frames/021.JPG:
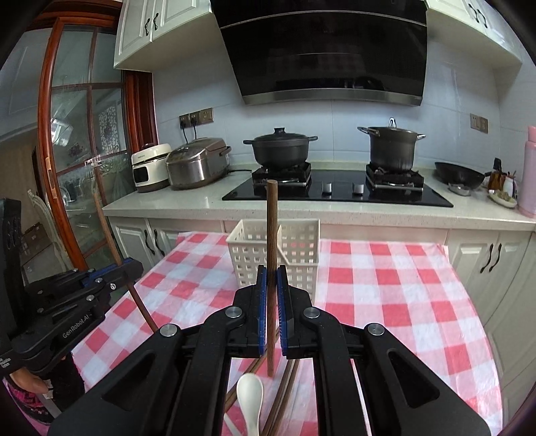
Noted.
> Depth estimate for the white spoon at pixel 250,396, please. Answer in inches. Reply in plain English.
From the look of it, the white spoon at pixel 250,396 is 8.0 in from the camera.
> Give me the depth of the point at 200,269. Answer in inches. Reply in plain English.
The camera is separated from the point at 200,269 by 19.9 in.
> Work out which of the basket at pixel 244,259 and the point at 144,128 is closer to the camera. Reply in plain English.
When the basket at pixel 244,259 and the point at 144,128 are compared by distance to the camera, the closer is the basket at pixel 244,259.
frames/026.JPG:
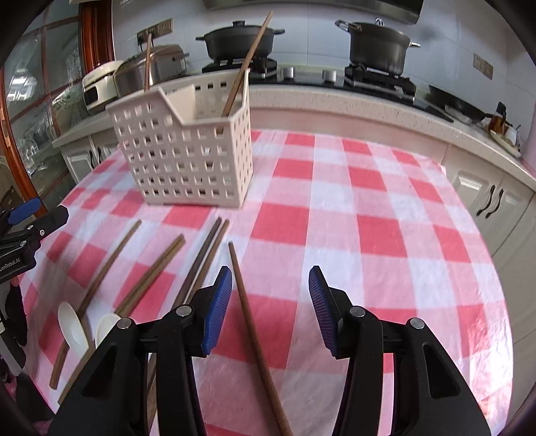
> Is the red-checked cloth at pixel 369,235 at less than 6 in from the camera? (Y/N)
N
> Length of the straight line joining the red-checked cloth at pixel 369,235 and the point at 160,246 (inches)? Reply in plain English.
The real-world distance between the red-checked cloth at pixel 369,235 and the point at 160,246 is approximately 9.0 in.
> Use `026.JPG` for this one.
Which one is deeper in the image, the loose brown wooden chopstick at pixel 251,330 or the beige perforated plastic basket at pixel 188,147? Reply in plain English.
Of the beige perforated plastic basket at pixel 188,147 and the loose brown wooden chopstick at pixel 251,330, the one sitting further away is the beige perforated plastic basket.
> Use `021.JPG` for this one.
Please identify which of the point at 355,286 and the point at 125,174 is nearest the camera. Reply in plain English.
Checking the point at 355,286 against the point at 125,174, the one with less depth is the point at 355,286.
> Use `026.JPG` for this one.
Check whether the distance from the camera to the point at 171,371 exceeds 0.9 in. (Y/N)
Y
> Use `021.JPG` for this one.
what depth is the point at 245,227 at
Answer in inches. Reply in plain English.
From where the picture was taken, the point at 245,227 is about 15.7 in away.
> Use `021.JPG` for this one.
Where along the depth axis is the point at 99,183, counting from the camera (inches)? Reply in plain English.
Looking through the camera, the point at 99,183 is about 37.4 in away.
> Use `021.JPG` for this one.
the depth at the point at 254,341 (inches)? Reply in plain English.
Relative to the camera, the point at 254,341 sits at a depth of 2.6 in.
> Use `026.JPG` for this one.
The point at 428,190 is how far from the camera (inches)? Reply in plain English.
The point at 428,190 appears at a camera distance of 10.5 in.
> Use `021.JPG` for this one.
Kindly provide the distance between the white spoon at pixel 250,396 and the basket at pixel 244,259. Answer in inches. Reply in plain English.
As the crow flies, the white spoon at pixel 250,396 to the basket at pixel 244,259 is 8.6 in.
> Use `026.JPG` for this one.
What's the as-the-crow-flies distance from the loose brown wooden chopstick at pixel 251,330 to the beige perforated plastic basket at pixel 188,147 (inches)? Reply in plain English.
The Euclidean distance from the loose brown wooden chopstick at pixel 251,330 to the beige perforated plastic basket at pixel 188,147 measures 6.9 in.
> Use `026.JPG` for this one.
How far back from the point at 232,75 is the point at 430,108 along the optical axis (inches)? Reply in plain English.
Depth-wise, the point at 430,108 exceeds the point at 232,75 by 7.6 in.
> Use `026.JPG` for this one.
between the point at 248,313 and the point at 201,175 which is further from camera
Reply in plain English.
Of the pair the point at 248,313 and the point at 201,175, the one farther out is the point at 201,175.
